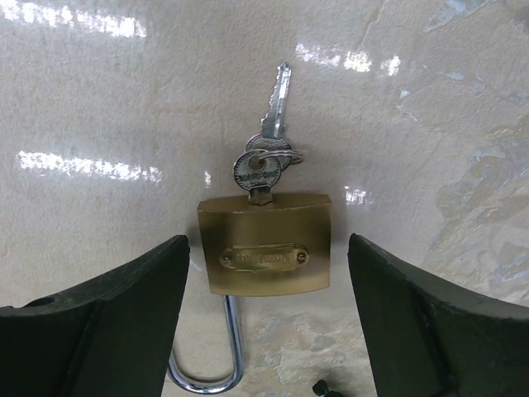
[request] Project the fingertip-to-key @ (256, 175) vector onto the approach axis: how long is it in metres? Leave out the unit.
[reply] 0.013
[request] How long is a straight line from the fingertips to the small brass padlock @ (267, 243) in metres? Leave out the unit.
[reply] 0.011
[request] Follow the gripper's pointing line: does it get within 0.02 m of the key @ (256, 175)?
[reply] no
